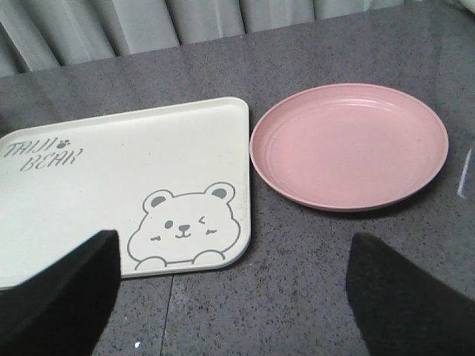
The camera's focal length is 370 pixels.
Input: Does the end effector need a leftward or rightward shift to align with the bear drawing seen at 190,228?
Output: left
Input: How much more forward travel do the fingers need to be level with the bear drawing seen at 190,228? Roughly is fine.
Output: 23 cm
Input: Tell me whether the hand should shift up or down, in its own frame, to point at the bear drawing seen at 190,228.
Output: down
